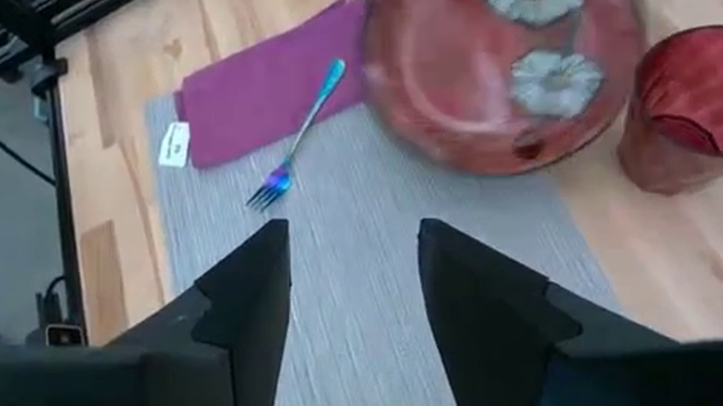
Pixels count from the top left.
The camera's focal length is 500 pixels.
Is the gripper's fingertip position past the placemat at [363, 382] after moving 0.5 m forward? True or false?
true

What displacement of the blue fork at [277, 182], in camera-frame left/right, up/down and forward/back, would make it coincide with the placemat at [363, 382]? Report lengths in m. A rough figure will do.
0.07 m right, 0.16 m down and 0.09 m back

